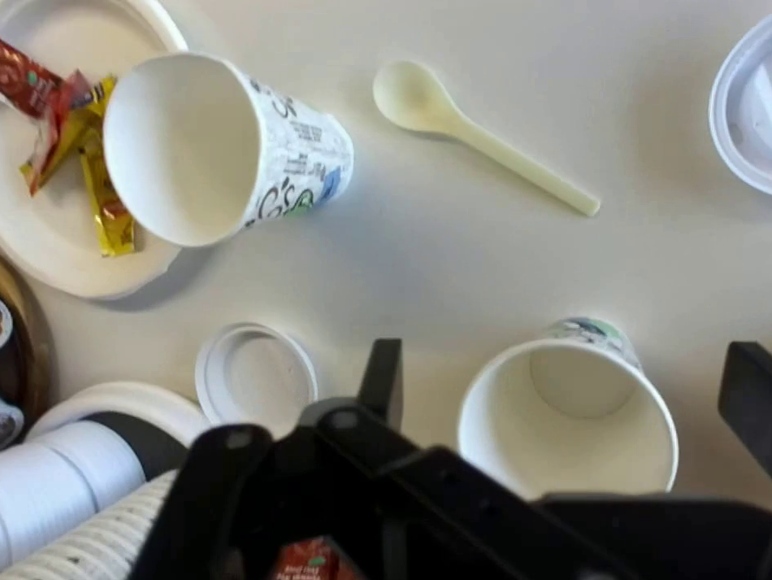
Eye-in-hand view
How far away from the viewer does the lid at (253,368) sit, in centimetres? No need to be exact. Around 42 centimetres.
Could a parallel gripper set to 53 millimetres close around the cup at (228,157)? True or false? False.
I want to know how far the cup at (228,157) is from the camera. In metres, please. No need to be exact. Around 0.31 metres.
